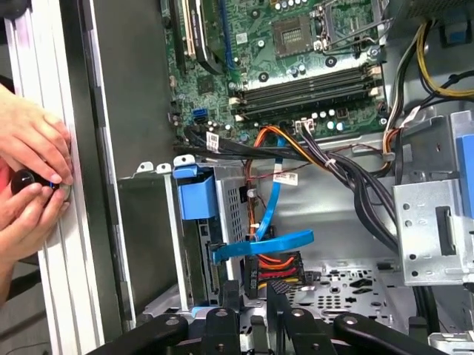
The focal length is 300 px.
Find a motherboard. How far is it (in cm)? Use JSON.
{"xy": [254, 64], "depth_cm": 34.3}
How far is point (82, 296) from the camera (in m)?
0.457
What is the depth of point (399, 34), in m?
0.297
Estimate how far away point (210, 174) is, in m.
0.235
